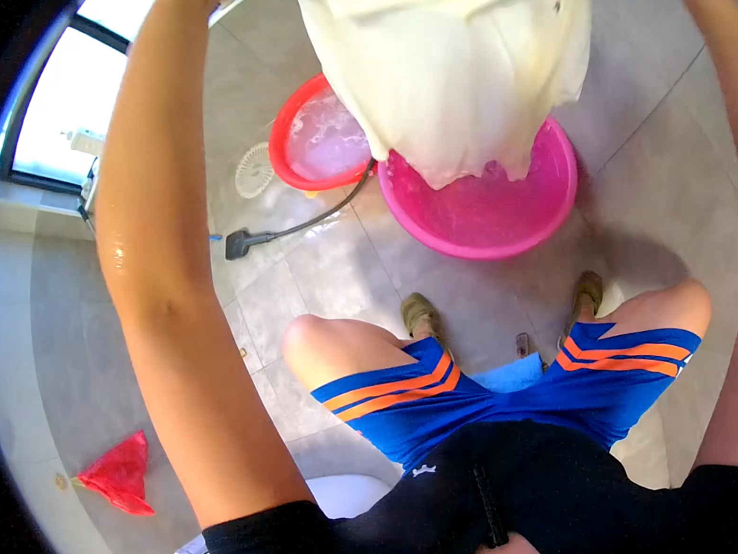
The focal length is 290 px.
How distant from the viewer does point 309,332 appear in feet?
1.416

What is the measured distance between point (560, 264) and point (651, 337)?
1.468 feet

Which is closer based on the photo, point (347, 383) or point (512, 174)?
point (347, 383)

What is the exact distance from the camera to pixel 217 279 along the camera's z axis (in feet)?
3.756

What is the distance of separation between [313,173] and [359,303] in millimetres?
431

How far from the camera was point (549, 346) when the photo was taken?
2.200 ft

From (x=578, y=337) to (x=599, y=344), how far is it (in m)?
0.049

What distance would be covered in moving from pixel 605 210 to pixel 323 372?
73.1 centimetres

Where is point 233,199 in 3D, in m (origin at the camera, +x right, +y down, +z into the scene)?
(-0.605, -0.340, 1.145)

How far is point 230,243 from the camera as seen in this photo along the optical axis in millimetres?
1075

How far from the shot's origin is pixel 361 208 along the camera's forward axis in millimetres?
907

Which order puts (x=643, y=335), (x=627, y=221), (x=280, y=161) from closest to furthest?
(x=643, y=335) → (x=627, y=221) → (x=280, y=161)

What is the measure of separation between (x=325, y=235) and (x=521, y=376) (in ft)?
2.372

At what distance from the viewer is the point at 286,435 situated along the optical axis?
949 mm

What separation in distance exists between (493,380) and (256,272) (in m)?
0.879

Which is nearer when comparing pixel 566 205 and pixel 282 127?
pixel 566 205

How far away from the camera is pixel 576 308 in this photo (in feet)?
2.022

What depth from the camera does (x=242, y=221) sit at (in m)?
1.108

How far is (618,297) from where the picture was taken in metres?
0.584

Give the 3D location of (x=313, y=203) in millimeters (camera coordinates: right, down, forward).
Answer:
(-205, -264, 1018)

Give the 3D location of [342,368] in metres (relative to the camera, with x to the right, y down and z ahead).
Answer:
(-0.043, 0.138, 0.427)

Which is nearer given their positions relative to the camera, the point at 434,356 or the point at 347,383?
the point at 347,383

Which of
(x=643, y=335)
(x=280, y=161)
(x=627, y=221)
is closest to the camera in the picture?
(x=643, y=335)
